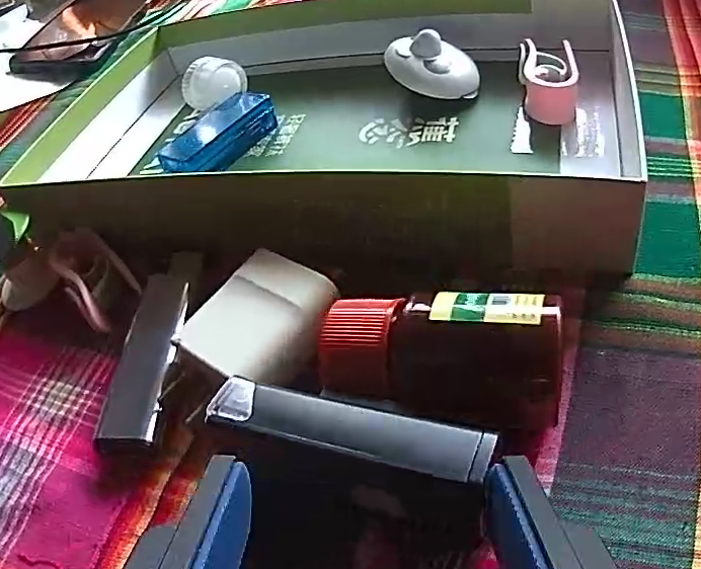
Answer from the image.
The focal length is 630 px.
Measure the straight-line distance from the point at 504,105 to the black bar at pixel 356,427.
A: 242 mm
B: 171 mm
B
Check: the point at 155,490 nearer than 320 mm to camera?
A: Yes
B: No
A
The point at 202,74 is how far from the point at 155,490?
A: 101 mm
B: 194 mm
B
closer one? the point at 202,74 / the black bar at pixel 356,427
A: the black bar at pixel 356,427
B: the point at 202,74
A
Give the depth of the point at 557,360 relative to the camera.
A: 232 mm
B: 130 mm
B
Report the depth value at the point at 504,105.
A: 245 mm
B: 111 mm
C: 51 mm
A
Say the depth of the point at 420,509.
A: 59 mm
B: 250 mm
C: 517 mm
D: 121 mm
D
